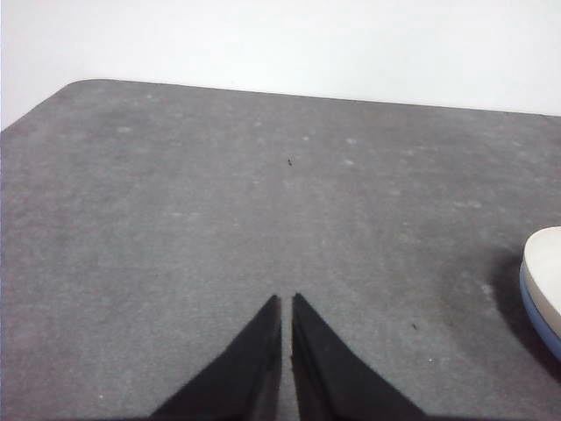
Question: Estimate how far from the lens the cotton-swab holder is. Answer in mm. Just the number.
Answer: no cotton-swab holder in view

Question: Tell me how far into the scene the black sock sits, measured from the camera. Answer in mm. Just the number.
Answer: not in frame

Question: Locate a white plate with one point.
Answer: x=545, y=272

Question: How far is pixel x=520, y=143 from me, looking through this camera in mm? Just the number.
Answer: 621

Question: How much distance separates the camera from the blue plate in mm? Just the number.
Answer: 264

